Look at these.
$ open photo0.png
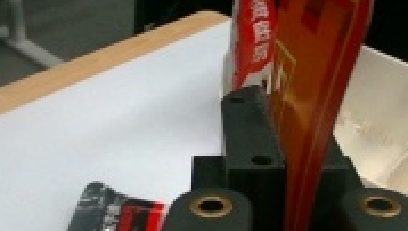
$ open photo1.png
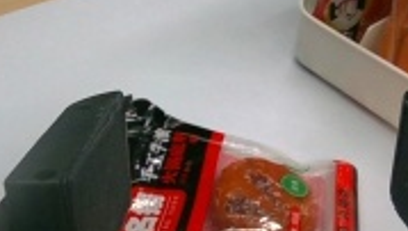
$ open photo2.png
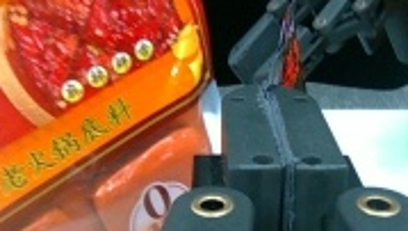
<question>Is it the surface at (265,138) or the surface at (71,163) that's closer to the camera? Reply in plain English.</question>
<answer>Closer: the surface at (265,138)</answer>
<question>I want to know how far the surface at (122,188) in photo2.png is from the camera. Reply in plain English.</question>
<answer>It's 21.7 cm away.</answer>
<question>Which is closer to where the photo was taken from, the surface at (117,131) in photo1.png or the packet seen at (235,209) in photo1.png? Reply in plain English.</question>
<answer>The surface at (117,131) in photo1.png is nearer.</answer>
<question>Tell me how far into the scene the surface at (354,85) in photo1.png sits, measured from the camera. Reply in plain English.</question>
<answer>Roughly 37.0 cm from the viewpoint.</answer>
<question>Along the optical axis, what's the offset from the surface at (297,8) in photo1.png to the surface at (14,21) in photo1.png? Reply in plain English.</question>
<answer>Around -7.2 cm, I think.</answer>
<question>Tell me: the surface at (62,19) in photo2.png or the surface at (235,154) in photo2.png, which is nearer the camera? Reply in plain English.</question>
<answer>It's the surface at (235,154) in photo2.png.</answer>
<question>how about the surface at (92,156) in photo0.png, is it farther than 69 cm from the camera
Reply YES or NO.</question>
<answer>NO</answer>
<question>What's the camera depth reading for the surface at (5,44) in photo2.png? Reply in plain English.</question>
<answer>Around 18.1 cm.</answer>
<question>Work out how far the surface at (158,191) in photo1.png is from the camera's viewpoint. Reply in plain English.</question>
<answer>The camera is 28.6 cm from the surface at (158,191) in photo1.png.</answer>
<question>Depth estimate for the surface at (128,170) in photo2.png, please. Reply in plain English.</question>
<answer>Somewhere near 21.7 cm.</answer>
